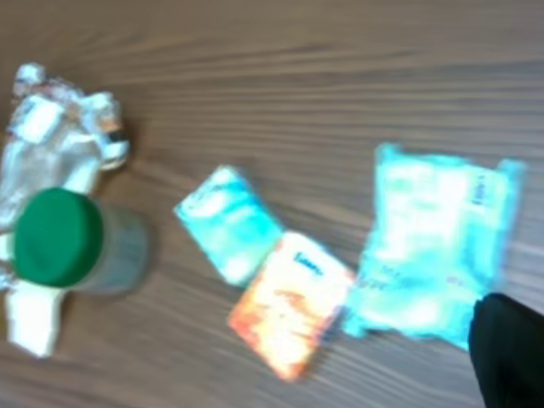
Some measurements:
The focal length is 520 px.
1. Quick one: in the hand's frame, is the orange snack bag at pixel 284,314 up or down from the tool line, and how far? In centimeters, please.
Down by 16.2 centimeters.
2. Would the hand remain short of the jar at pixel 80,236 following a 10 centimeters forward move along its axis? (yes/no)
Yes.
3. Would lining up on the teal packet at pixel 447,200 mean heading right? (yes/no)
Yes.
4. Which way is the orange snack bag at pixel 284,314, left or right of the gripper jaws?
Right.
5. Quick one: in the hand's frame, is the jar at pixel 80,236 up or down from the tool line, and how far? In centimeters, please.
Down by 13.1 centimeters.
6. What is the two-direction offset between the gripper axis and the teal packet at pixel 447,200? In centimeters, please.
Right by 12.8 centimeters and down by 9.2 centimeters.
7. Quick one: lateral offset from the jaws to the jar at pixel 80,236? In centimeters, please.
Left by 9.4 centimeters.
